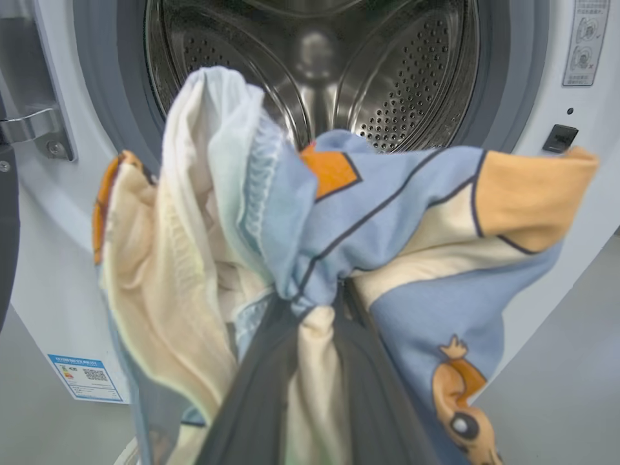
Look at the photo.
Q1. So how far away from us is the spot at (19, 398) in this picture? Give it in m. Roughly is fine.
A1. 0.45 m

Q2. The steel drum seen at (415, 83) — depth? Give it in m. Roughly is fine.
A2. 0.51 m

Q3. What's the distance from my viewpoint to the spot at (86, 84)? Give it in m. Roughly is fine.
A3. 0.22 m

